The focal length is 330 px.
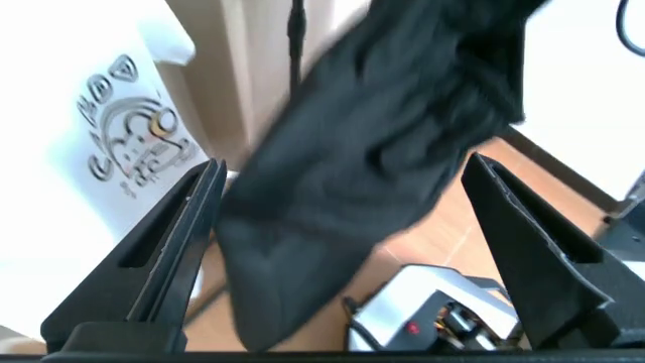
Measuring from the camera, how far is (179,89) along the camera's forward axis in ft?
2.885

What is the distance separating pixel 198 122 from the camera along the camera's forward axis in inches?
40.39

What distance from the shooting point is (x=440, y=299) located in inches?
37.20

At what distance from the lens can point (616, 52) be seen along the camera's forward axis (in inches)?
43.39

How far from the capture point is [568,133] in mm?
1369

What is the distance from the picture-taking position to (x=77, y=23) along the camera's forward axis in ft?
1.160

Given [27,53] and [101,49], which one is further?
[101,49]

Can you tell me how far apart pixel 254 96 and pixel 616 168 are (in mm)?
1437

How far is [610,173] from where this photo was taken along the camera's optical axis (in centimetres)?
134.5

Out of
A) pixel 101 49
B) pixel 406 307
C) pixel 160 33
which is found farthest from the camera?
pixel 406 307

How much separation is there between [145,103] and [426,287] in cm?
83.7

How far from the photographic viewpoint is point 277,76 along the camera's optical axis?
1090mm

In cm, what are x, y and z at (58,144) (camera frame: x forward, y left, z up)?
(33.1, 26.2, 3.7)

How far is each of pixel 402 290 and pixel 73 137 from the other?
2.772 ft

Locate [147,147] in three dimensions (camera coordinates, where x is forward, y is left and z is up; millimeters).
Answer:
(549, 286, 56)

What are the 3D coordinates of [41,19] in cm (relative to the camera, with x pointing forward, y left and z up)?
(31.5, 26.4, 15.4)

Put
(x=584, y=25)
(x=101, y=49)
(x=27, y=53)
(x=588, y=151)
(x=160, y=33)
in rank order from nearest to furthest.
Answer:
(x=27, y=53), (x=101, y=49), (x=160, y=33), (x=584, y=25), (x=588, y=151)

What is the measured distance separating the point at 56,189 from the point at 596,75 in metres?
1.556

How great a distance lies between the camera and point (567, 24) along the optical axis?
1.148 m

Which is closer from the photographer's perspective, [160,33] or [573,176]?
[160,33]

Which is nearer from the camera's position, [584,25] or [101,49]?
[101,49]

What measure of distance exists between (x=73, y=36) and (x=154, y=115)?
163 millimetres

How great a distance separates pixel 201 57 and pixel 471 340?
1.053 meters
